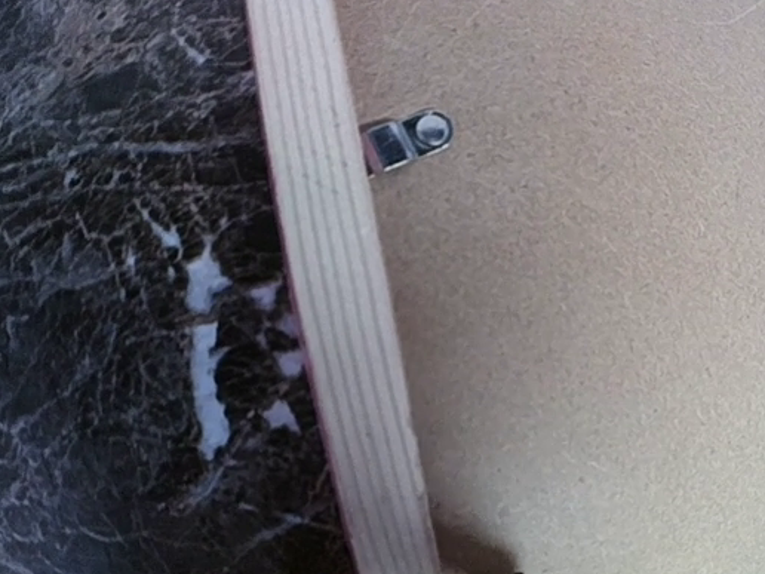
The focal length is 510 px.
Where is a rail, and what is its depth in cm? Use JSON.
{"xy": [349, 365], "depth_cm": 8.2}
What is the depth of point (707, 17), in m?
0.10
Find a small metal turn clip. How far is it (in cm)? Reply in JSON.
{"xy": [408, 137], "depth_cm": 9.0}
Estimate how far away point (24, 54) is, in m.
0.08
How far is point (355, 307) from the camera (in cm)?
8.2
